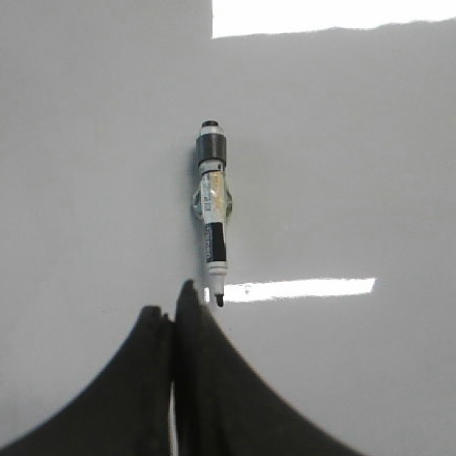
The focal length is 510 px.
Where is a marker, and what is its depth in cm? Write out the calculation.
Pixel: (211, 199)
Edge pixels: (212, 121), (212, 289)
Size in the image = 289 − 121 = 168 px
Actual size ≈ 11.8 cm
Depth = focal length × actual size ÷ size in the image = 510 × 11.8 ÷ 168 = 35.8 cm
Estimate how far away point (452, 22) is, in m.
0.404
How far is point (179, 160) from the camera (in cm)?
38.5
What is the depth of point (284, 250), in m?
0.373
